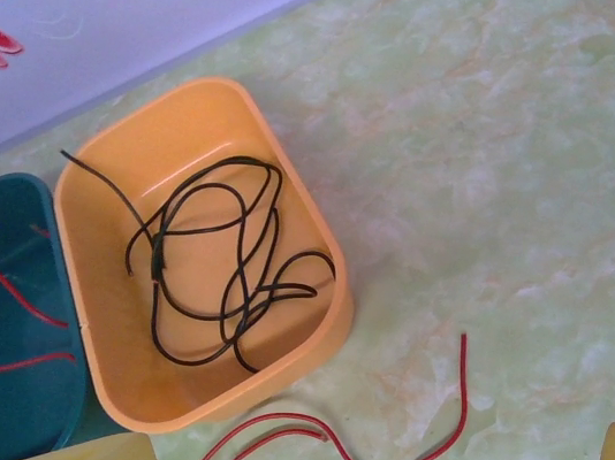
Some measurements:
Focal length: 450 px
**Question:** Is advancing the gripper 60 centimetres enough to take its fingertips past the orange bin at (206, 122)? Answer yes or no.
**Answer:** Yes.

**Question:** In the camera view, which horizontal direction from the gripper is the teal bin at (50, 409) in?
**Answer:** left

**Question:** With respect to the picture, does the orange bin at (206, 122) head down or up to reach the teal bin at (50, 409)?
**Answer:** down

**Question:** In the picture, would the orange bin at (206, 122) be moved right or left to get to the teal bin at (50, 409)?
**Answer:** left

